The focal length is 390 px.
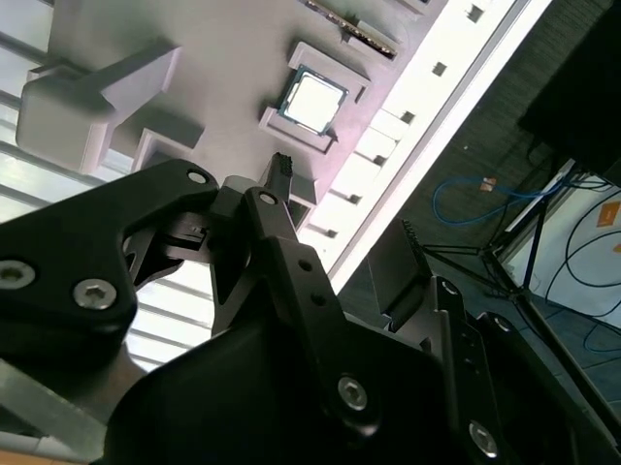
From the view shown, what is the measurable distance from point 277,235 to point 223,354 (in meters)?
0.04

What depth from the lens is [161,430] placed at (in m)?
0.05

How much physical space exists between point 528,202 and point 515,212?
0.910ft

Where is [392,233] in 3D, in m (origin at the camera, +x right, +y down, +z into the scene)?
(0.033, 0.001, 0.153)

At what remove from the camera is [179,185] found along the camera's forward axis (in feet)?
0.34

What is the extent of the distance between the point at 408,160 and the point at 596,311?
1.59 meters

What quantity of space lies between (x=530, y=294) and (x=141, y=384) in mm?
1233

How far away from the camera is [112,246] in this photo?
7.4 cm

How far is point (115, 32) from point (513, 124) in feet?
4.00

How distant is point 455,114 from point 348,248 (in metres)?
0.15

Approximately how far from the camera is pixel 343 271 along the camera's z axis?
1.226 feet

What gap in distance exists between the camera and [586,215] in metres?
1.22

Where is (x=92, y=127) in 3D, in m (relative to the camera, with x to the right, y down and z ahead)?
(-0.081, -0.039, 0.142)

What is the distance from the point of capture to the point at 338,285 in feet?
1.25

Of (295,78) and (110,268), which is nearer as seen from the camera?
(110,268)

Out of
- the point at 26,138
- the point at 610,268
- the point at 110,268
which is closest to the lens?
the point at 110,268

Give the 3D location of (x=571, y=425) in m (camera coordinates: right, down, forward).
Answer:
(0.060, 0.045, 0.086)

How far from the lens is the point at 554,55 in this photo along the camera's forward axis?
1.07m

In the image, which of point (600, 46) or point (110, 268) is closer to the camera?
point (110, 268)

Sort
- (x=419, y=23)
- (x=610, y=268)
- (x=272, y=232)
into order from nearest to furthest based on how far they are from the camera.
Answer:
(x=272, y=232) → (x=419, y=23) → (x=610, y=268)

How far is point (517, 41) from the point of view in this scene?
0.27 m

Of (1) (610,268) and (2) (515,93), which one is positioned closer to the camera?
(2) (515,93)

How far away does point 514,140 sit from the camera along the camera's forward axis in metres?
1.21
